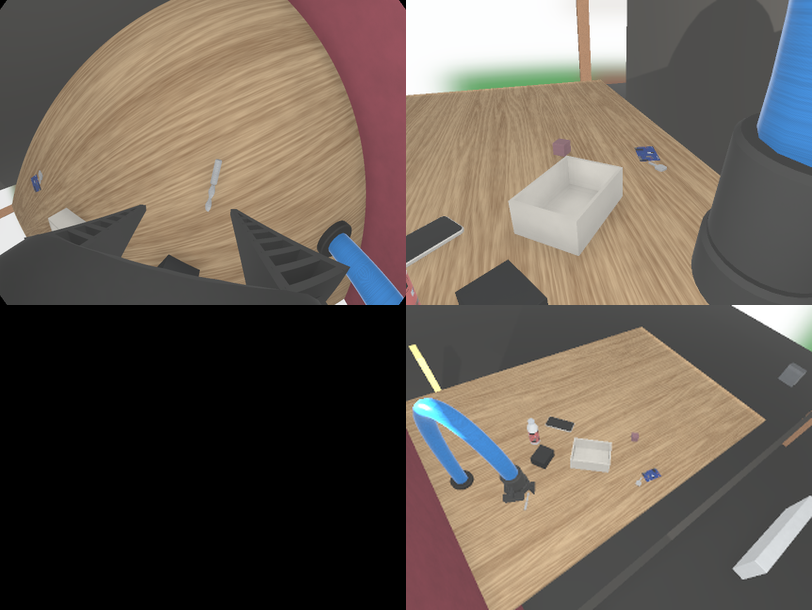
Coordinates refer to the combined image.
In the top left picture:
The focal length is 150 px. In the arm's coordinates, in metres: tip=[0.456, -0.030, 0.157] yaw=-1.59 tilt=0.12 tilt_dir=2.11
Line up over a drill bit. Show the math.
Drill bit: pixel (213, 183)
Spot straight below the gripper: (204, 168)
Error right in the image ~ 0.014 m
Error up in the image ~ -0.019 m
Image right, in the arm's axes = (cos(yaw), sin(yaw)) = (cos(-1.59), sin(-1.59)) = (-0.019, -1.000)
Image up, in the arm's axes = (-sin(yaw), cos(yaw)) = (1.000, -0.019)
Move = error right * image right + error up * image up = 0.014 * (-0.019, -1.000) + (-0.019) * (1.000, -0.019) = (-0.019, -0.014) m
Goal = tip + move = (0.456, -0.030) + (-0.019, -0.014) = (0.437, -0.044) m
Length of the move = sqrt((-0.019)**2 + (-0.014)**2) = 0.024 m
Lined up before moving (within 0.02 m)? 0.024 >= 0.02, so no
